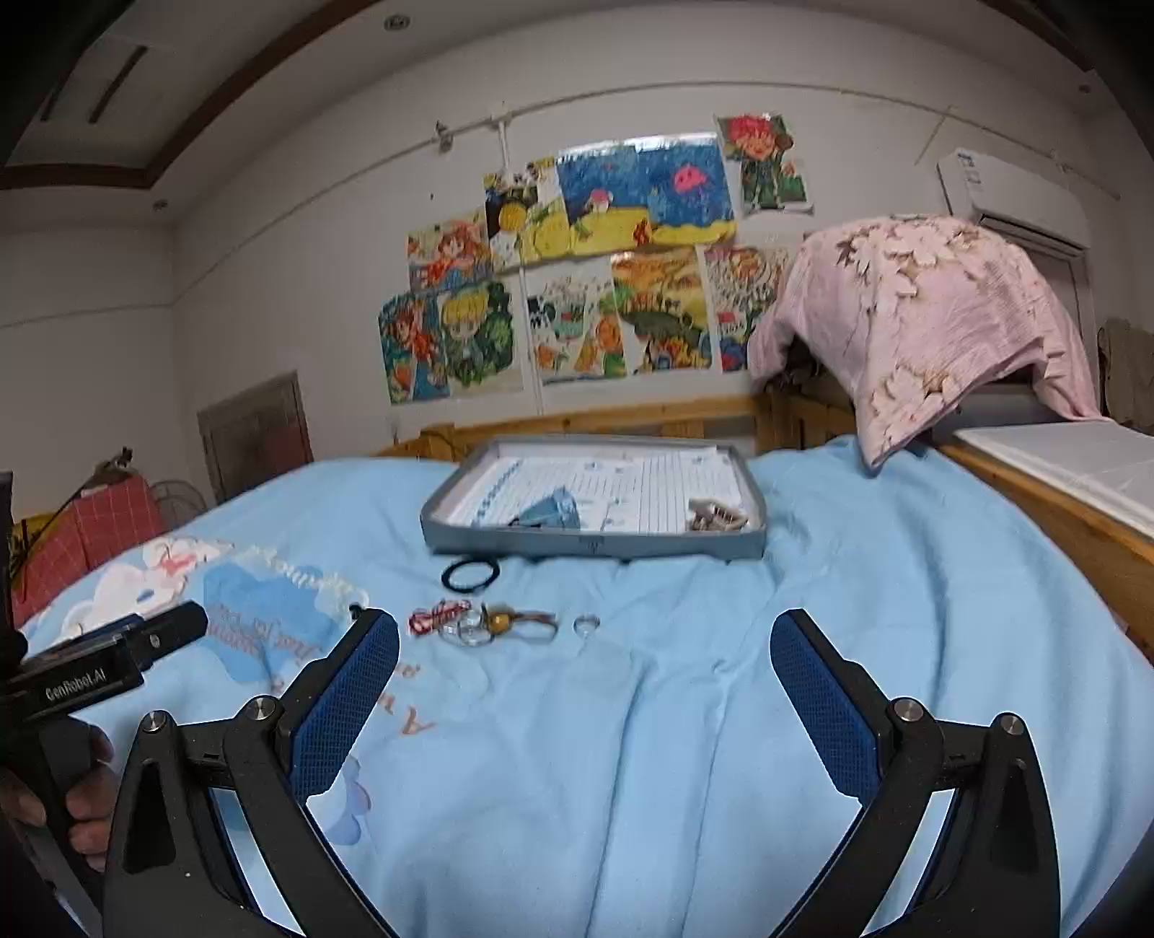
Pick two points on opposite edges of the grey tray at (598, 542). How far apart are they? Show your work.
Actual size ≈ 37.1 cm
Opposite edges: (433, 495), (765, 500)
Size in pixels = sqrt((765 - 433)^2 + (500 - 495)^2) = 332 px
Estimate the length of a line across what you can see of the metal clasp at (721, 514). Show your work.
Actual size ≈ 5.5 cm
Opposite edges: (691, 514), (746, 514)
Size in pixels = 746 - 691 = 55 px
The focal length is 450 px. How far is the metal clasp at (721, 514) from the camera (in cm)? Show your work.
Depth = focal length * actual size / size in pixels = 450 * 5.5 / 55 = 45.0 cm
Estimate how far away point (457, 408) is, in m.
1.40
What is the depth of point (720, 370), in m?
1.21
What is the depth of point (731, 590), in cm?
32.8
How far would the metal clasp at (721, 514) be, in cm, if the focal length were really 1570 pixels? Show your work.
Depth = focal length * actual size / size in pixels = 1570 * 5.5 / 55 = 157.0 cm
